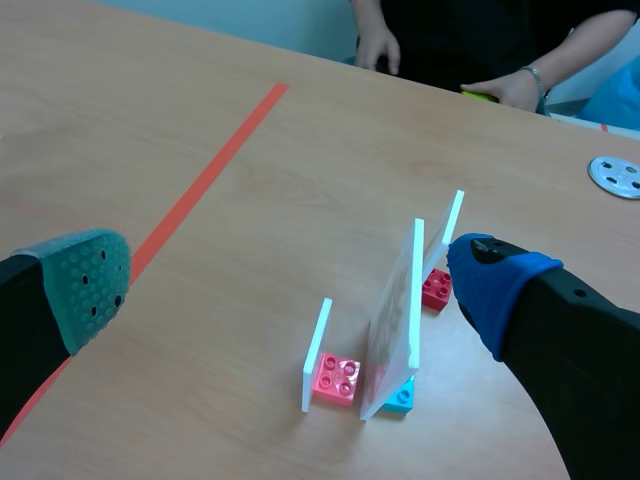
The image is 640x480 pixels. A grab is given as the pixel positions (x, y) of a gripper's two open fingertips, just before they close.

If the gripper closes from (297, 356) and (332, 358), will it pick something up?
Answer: Yes

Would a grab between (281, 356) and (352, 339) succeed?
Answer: No

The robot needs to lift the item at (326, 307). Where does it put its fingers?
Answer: [[297, 346], [335, 356]]

